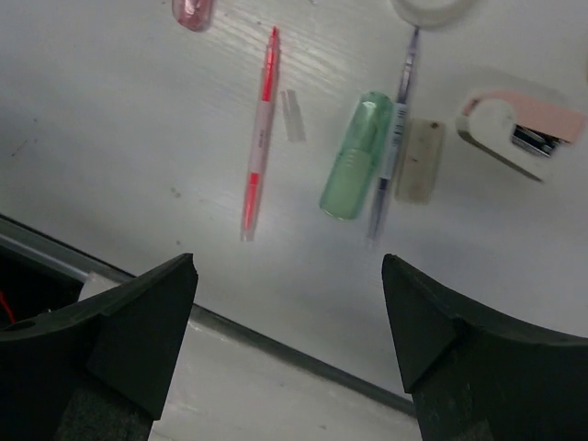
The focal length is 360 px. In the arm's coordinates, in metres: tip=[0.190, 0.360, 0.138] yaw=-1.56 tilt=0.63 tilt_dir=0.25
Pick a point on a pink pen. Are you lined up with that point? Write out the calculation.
Pink pen: pixel (264, 115)
Spot straight below the gripper: (320, 207)
Error right in the picture ≈ -0.039 m
Error up in the picture ≈ 0.060 m
Picture right, in the arm's axes = (cos(yaw), sin(yaw)) = (cos(-1.56), sin(-1.56)) = (0.011, -1.000)
Picture up, in the arm's axes = (-sin(yaw), cos(yaw)) = (1.000, 0.011)
Move = error right × picture right + error up × picture up = -0.039 × (0.011, -1.000) + 0.060 × (1.000, 0.011) = (0.060, 0.040) m
Goal = tip + move = (0.190, 0.360) + (0.060, 0.040) = (0.250, 0.400) m
Length of the move = √(0.060² + 0.040²) = 0.072 m
Lined up (within 0.02 m)? 0.072 ≥ 0.02, so no
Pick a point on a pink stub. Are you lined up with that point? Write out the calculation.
Pink stub: pixel (193, 14)
Spot straight below the gripper: (320, 207)
Error right in the picture ≈ -0.083 m
Error up in the picture ≈ 0.123 m
Picture right, in the arm's axes = (cos(yaw), sin(yaw)) = (cos(-1.56), sin(-1.56)) = (0.011, -1.000)
Picture up, in the arm's axes = (-sin(yaw), cos(yaw)) = (1.000, 0.011)
Move = error right × picture right + error up × picture up = -0.083 × (0.011, -1.000) + 0.123 × (1.000, 0.011) = (0.122, 0.084) m
Goal = tip + move = (0.190, 0.360) + (0.122, 0.084) = (0.312, 0.444) m
Length of the move = √(0.122² + 0.084²) = 0.148 m
Lined up (within 0.02 m)? 0.148 ≥ 0.02, so no
